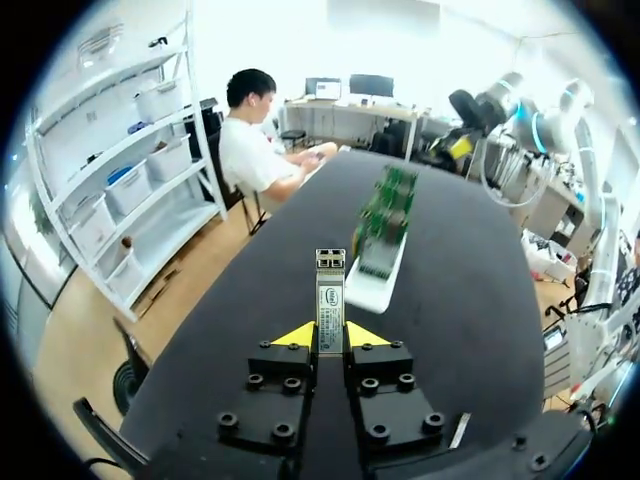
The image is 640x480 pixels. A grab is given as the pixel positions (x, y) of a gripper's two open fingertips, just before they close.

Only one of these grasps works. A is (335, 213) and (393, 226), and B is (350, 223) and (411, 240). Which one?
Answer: B

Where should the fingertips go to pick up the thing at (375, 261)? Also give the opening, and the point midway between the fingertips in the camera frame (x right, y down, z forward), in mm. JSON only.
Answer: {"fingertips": [[351, 219], [412, 245]], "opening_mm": 89, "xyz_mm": [67, -17, 268]}

